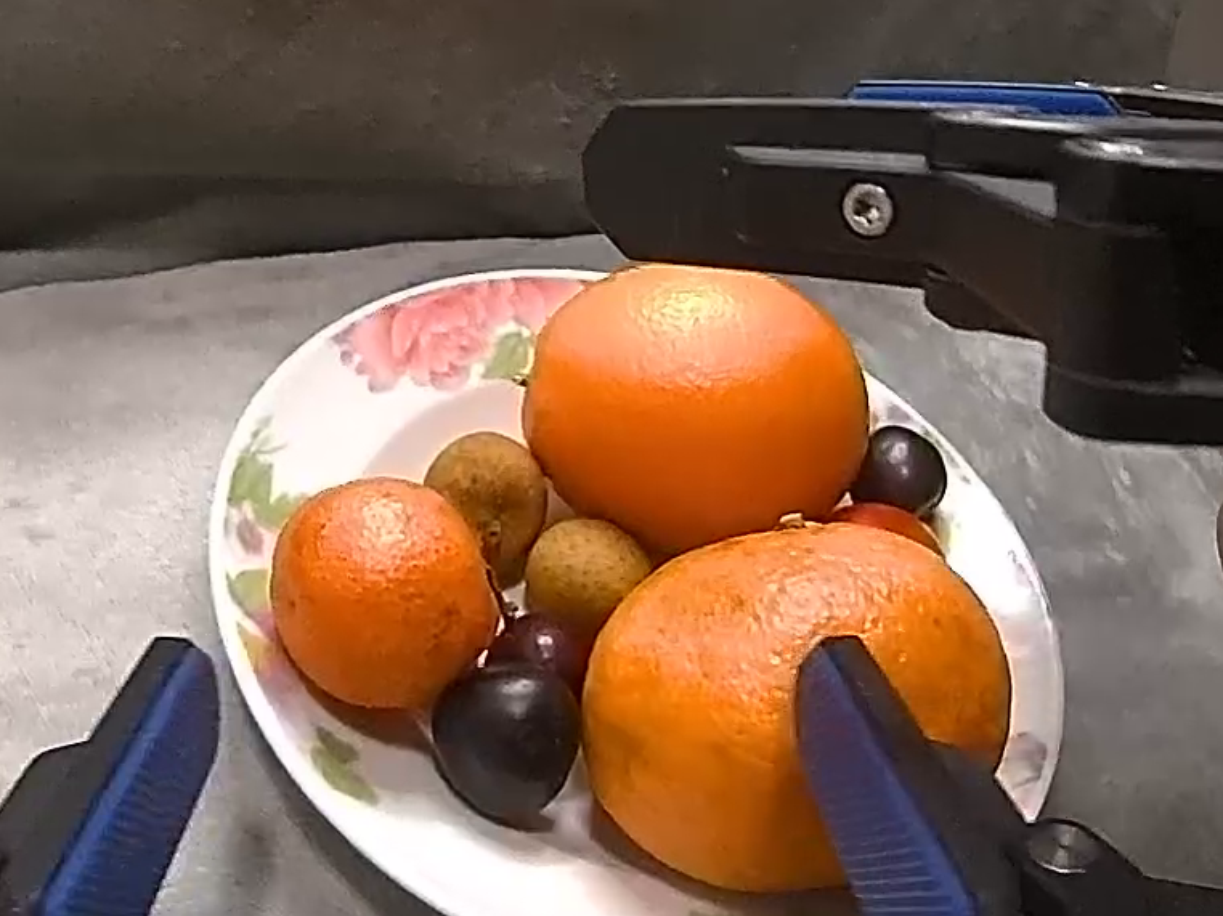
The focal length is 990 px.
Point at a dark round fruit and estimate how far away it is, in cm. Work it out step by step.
Location: (504, 733)
Endpoints: (435, 703), (570, 770)
Size in pixels = √((570 − 435)² + (770 − 703)²) = 151 px
True size ≈ 2.4 cm
Depth = focal length × true size ÷ size in pixels = 990 × 2.4 ÷ 151 = 15.7 cm
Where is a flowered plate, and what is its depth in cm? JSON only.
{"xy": [424, 364], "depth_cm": 23.0}
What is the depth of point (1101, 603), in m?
0.240
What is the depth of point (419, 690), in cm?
15.0
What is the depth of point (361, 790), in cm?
14.1
